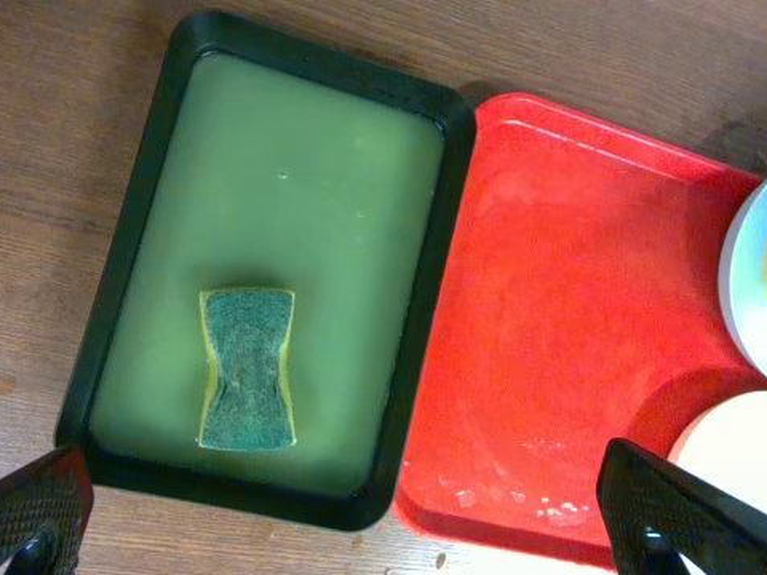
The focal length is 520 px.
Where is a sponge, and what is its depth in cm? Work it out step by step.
Location: (245, 312)
Opposite edges: (246, 288), (246, 451)
Size in the image = 451 − 288 = 163 px
True size ≈ 9.3 cm
Depth = focal length × true size ÷ size in the image = 520 × 9.3 ÷ 163 = 29.7 cm
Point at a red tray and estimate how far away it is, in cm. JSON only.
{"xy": [582, 353], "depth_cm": 36.4}
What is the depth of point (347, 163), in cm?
34.1
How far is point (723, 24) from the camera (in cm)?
41.1
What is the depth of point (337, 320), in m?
0.333
